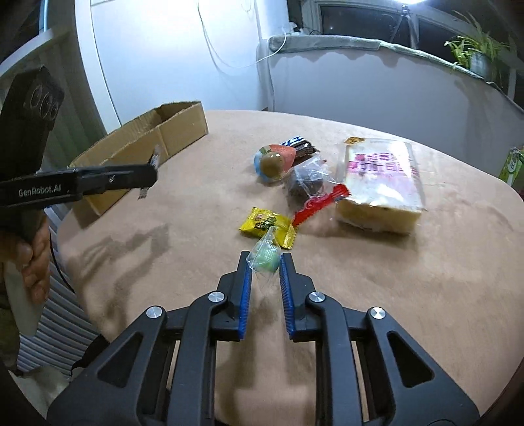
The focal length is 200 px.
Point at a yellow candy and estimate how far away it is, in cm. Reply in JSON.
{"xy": [261, 219], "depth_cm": 17.3}
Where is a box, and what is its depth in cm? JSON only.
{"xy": [172, 126], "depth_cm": 27.6}
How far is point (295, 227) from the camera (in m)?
0.171
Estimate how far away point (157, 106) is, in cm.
40.2
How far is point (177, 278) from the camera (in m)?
0.150
